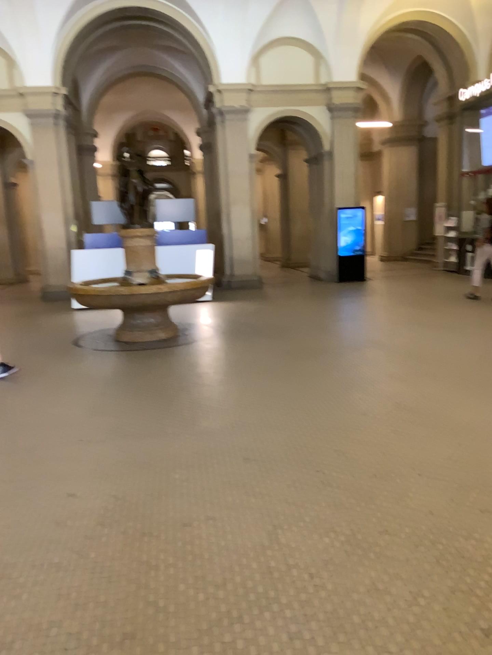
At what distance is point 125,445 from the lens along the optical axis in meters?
3.71

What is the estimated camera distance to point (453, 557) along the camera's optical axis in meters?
2.32

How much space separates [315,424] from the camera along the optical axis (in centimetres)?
393

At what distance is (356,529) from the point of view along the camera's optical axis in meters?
2.57

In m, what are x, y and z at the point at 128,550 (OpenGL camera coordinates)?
(-0.54, -1.03, -2.49)

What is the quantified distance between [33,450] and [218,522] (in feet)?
5.42

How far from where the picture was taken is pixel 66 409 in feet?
14.8

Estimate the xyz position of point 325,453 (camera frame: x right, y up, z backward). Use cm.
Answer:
(50, -81, -345)

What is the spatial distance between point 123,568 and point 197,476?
0.90 meters

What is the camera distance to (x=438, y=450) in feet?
11.1

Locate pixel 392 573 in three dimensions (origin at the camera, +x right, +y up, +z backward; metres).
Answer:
(0.60, -1.02, -2.24)

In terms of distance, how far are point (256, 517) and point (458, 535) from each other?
95cm

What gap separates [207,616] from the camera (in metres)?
2.05

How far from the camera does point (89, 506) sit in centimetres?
290

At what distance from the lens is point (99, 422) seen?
4.18 m

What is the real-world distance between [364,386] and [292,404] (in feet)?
2.41

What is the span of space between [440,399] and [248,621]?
9.14 ft
